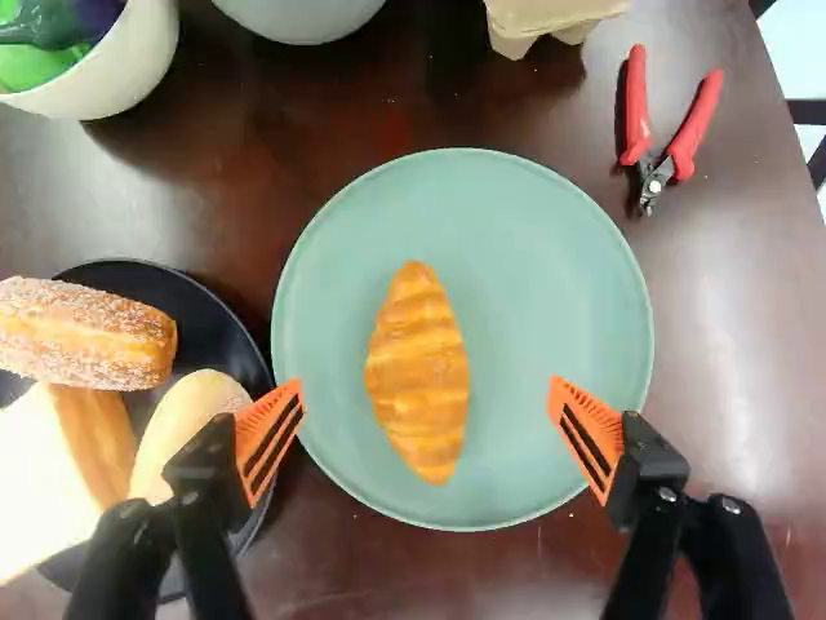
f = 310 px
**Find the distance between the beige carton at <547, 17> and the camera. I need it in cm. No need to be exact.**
19 centimetres

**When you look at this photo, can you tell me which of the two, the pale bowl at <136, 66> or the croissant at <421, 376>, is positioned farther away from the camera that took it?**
The pale bowl

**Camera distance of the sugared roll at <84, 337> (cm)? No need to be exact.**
18 centimetres

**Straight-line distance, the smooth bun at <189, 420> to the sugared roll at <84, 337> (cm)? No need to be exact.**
8 centimetres

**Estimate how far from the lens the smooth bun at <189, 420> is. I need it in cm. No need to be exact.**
18 centimetres

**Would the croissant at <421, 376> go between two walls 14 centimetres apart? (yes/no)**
Yes

